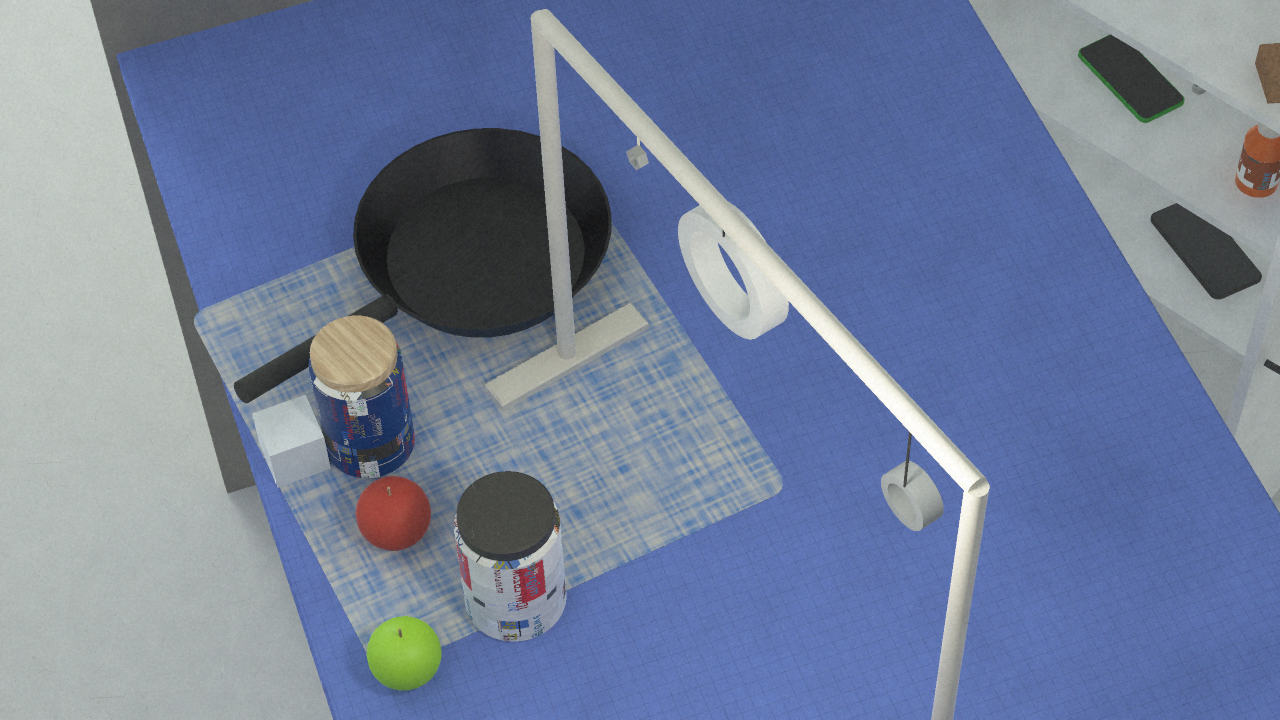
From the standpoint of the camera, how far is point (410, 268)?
2.42 metres

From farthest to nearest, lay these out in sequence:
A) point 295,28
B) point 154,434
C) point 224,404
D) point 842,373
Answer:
point 154,434 > point 224,404 > point 295,28 > point 842,373

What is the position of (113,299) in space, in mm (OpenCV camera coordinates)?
(-698, -80, 3423)

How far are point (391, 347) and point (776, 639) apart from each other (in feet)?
1.34

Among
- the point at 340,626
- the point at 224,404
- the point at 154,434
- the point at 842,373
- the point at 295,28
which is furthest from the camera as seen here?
the point at 154,434

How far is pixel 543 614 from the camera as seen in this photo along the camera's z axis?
2156 millimetres

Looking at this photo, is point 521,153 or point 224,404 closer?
point 521,153

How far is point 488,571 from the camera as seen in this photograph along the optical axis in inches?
82.22

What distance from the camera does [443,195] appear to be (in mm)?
2467

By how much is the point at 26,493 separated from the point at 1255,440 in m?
1.50

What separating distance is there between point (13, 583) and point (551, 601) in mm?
1231

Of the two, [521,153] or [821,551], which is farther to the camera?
[521,153]

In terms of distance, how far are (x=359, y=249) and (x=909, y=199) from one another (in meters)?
0.52

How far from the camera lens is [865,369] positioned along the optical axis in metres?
1.78

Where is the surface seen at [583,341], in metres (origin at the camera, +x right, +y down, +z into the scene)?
(-0.051, -0.017, 2.351)

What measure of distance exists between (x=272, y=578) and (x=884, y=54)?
1.08m

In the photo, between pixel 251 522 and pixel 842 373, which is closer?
pixel 842 373

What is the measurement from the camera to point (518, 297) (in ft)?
7.85

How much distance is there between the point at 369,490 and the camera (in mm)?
2210

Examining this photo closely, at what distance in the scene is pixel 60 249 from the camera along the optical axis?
3475 millimetres

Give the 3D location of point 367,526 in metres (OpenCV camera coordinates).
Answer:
(-0.232, 0.142, 2.202)

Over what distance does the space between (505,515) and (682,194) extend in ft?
1.63

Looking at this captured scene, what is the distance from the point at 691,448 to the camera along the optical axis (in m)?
2.29
